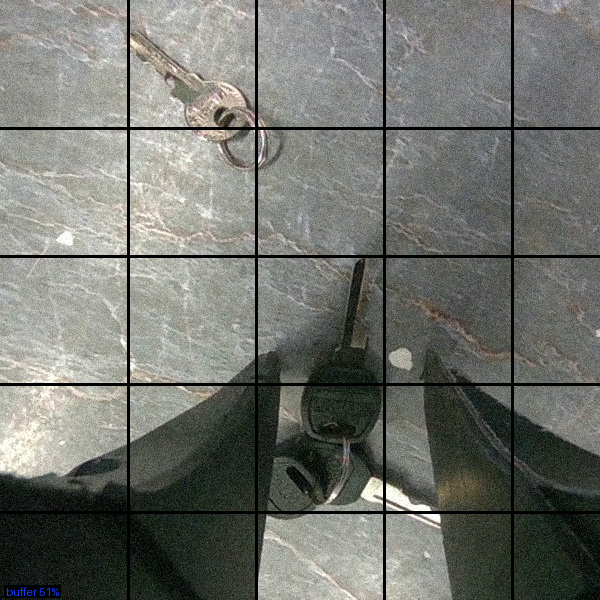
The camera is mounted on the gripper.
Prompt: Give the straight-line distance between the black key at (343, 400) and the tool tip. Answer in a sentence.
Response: The separation between the fingertips and the black key at (343, 400) measures 0.011 metres.

